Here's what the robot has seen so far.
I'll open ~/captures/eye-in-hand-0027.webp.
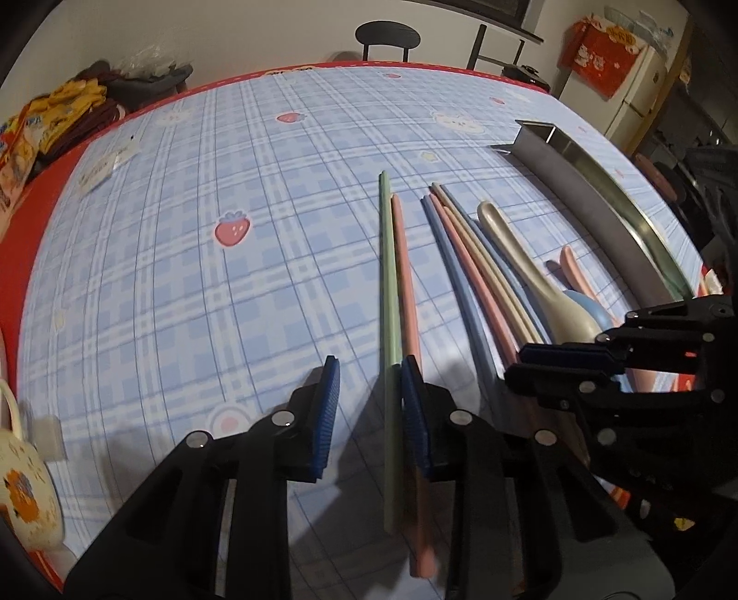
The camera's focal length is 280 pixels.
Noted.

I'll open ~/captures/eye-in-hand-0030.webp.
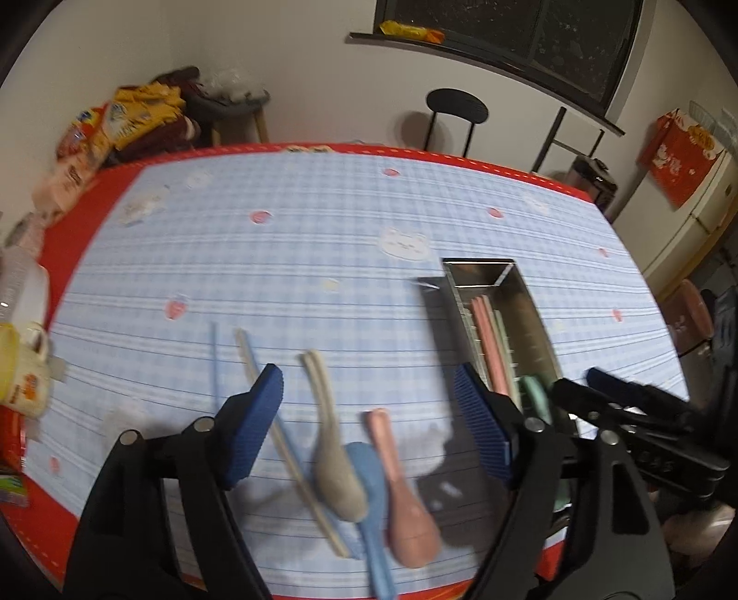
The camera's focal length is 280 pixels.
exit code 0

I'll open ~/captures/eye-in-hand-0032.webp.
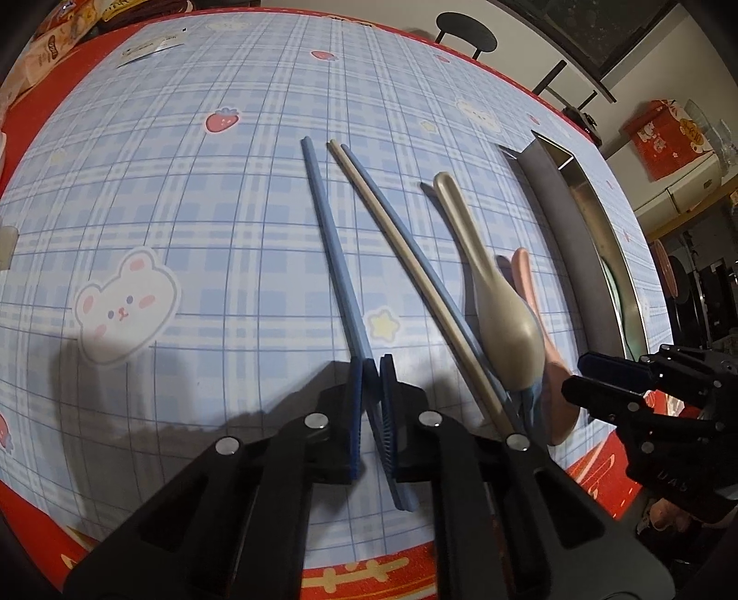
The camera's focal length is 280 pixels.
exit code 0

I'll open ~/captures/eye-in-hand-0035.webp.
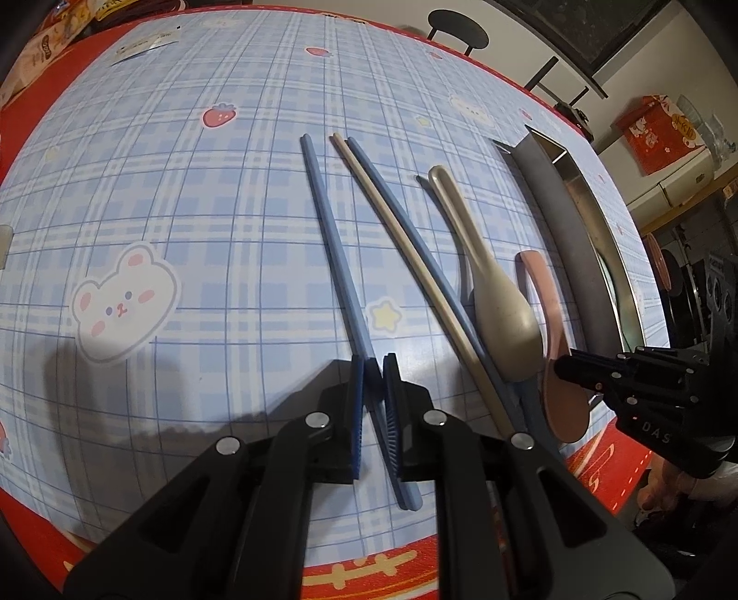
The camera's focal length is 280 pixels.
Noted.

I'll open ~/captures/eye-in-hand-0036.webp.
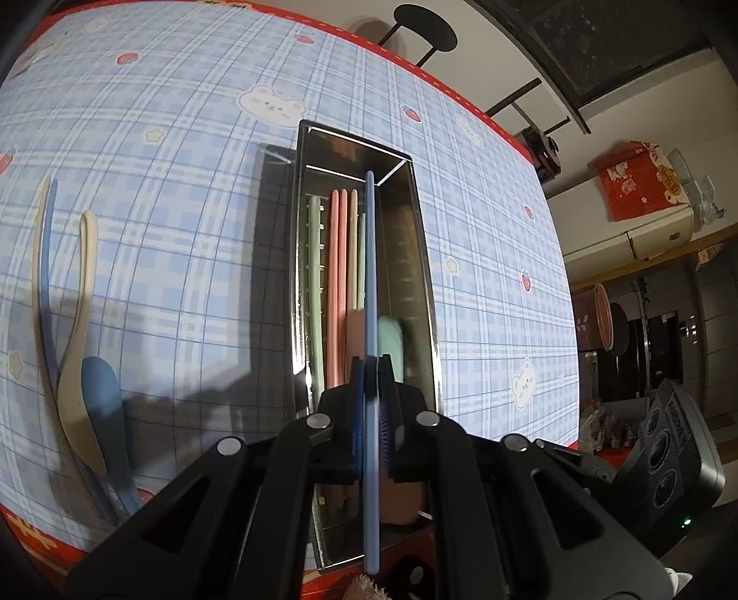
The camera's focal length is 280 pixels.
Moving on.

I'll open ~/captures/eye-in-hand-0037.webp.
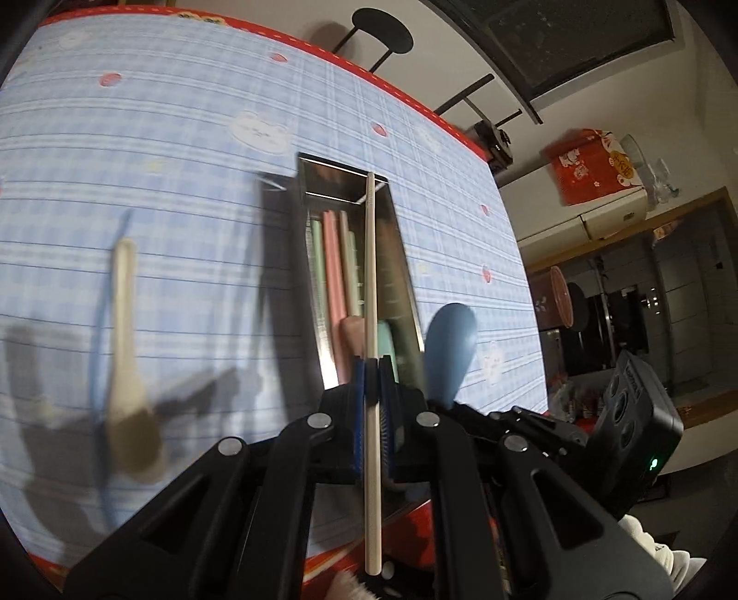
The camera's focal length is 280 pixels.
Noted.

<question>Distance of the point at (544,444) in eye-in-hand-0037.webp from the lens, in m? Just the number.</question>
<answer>0.153</answer>
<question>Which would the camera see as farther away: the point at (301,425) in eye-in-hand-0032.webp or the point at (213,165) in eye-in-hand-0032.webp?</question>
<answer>point at (213,165) in eye-in-hand-0032.webp</answer>
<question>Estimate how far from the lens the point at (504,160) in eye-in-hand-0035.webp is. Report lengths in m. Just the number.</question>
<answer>0.249</answer>
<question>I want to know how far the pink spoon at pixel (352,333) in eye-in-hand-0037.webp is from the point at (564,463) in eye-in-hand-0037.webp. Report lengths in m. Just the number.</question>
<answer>0.189</answer>
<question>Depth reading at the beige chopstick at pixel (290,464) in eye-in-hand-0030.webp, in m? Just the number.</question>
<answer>0.190</answer>
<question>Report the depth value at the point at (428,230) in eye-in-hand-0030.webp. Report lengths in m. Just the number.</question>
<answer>0.364</answer>
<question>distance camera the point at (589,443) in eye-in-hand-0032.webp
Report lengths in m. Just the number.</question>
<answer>0.167</answer>
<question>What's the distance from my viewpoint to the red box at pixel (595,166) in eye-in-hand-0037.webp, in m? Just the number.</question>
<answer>1.199</answer>
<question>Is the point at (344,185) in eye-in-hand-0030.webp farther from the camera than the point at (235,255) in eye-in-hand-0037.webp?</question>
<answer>yes</answer>
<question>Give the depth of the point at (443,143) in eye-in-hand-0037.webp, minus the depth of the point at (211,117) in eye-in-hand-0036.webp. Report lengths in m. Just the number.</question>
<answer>0.309</answer>
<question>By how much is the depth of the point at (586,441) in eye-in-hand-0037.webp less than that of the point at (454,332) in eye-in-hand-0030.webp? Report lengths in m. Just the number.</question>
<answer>0.132</answer>
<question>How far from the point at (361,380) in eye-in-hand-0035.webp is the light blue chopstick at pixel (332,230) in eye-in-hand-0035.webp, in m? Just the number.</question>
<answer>0.080</answer>
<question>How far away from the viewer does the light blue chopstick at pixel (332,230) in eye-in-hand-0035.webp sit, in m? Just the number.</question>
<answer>0.146</answer>
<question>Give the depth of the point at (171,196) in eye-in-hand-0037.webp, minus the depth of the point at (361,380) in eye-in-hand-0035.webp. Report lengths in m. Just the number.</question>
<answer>0.057</answer>
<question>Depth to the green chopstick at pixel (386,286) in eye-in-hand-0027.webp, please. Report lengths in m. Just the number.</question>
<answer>0.154</answer>
